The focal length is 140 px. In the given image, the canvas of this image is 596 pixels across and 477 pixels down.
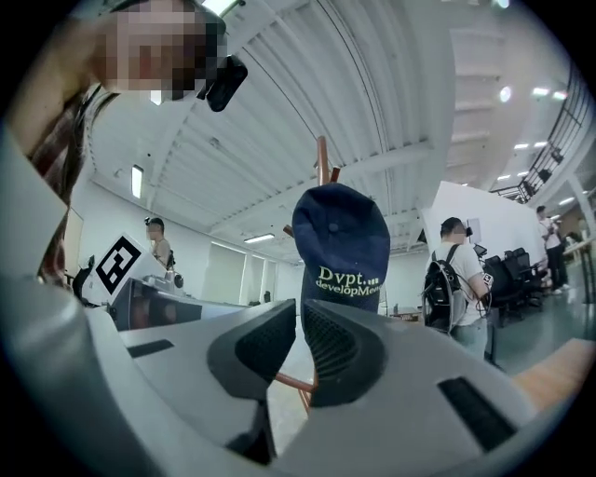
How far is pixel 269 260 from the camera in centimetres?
560.6

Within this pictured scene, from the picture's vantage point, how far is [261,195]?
2.649 metres

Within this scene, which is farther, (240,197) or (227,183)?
(240,197)

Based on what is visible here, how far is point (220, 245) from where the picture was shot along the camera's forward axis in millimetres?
4542

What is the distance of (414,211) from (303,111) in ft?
10.499

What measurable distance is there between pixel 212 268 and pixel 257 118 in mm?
4551

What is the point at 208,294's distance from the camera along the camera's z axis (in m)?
3.967

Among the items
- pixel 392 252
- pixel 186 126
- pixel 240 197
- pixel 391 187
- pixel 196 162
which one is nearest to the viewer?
pixel 186 126

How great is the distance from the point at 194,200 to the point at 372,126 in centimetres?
366.4

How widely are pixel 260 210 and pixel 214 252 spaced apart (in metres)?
2.857

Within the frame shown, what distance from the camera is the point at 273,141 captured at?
1.597 meters

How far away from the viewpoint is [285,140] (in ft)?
5.197

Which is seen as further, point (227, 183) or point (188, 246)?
point (188, 246)

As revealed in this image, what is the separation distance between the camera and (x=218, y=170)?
6.683 ft

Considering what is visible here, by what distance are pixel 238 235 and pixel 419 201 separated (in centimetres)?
505.2

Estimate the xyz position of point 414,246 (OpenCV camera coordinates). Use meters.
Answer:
(4.858, 0.504, 4.878)

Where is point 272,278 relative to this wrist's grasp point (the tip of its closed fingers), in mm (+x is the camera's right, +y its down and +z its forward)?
(-1073, 1742, 5450)

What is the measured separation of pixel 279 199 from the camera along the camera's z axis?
2.525m

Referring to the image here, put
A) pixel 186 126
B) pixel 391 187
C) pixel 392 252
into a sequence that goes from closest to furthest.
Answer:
pixel 186 126 < pixel 391 187 < pixel 392 252

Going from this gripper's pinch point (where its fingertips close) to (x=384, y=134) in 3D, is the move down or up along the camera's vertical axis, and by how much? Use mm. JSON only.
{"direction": "up", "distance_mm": 1284}

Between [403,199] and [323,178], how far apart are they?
3.017m

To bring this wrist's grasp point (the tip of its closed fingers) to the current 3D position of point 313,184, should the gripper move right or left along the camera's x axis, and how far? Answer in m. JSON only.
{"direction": "right", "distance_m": 0.241}

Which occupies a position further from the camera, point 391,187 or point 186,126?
point 391,187

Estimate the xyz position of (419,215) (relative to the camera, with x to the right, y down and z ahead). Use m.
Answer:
(2.751, -0.427, 2.602)

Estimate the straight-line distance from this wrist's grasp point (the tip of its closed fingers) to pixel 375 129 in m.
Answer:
2.008

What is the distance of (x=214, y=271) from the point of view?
13.997 feet

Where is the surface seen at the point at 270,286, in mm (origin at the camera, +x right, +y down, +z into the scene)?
(-1143, 2115, 5434)
